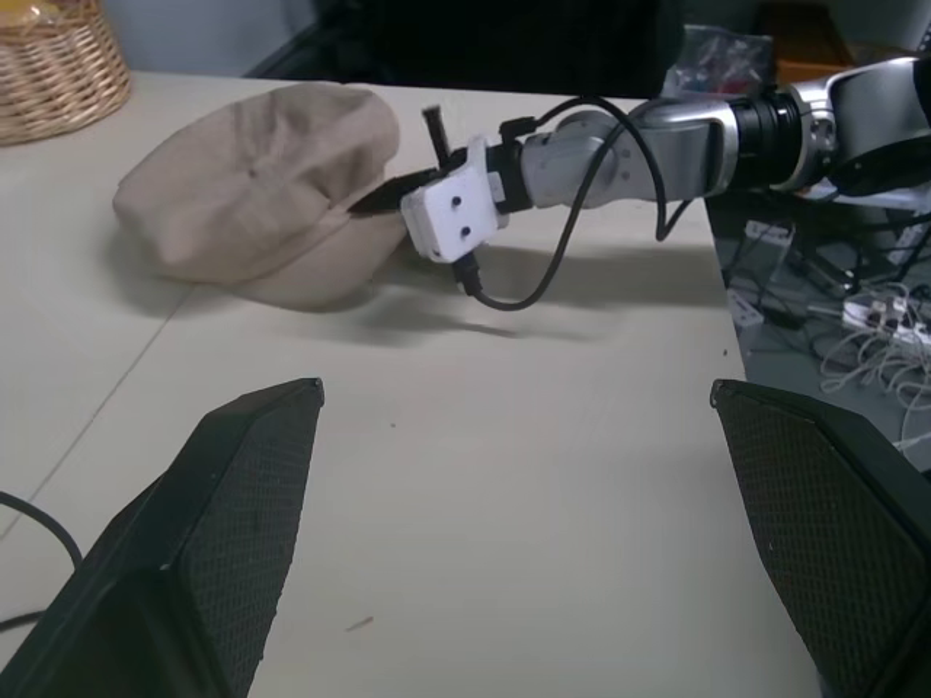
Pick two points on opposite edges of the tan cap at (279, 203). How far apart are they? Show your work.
True size: about 18.0 cm
Edge pixels: (147, 248), (383, 169)
Size in the image = sqrt((383 - 147)^2 + (248 - 169)^2) = 249 px
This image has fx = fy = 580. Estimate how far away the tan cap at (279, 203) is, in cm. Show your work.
Depth = focal length * true size / size in the image = 580 * 18.0 / 249 = 41.9 cm
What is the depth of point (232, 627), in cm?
6.6
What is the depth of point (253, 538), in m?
0.072
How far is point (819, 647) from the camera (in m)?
0.073
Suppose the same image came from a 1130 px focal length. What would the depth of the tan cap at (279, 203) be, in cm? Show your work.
Depth = focal length * true size / size in the image = 1130 * 18.0 / 249 = 81.7 cm
